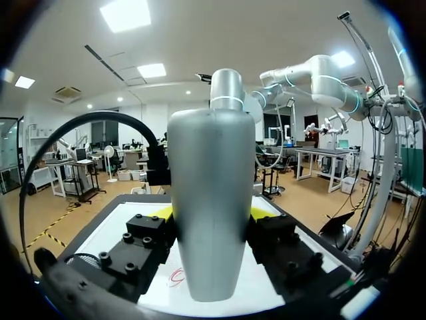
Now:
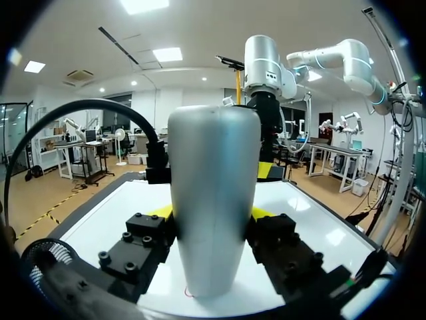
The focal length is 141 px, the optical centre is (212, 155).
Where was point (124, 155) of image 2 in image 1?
[114, 171]
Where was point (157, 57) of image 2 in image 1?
[141, 73]
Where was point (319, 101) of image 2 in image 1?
[303, 105]
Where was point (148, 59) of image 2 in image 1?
[133, 75]
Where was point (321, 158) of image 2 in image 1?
[308, 160]
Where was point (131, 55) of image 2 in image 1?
[116, 72]
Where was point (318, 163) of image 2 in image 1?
[306, 166]
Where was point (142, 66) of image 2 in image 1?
[127, 82]
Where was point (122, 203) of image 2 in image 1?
[118, 222]
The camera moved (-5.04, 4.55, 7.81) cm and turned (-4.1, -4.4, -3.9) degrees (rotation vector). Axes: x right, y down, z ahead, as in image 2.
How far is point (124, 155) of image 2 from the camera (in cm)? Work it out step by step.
Same point in image 1: (114, 171)
Lens distortion: too large to triangulate
Estimated depth ≈ 393.8 cm
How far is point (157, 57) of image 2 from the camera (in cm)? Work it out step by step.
Same point in image 1: (141, 73)
Lens distortion: too large to triangulate
Estimated depth ≈ 245.2 cm
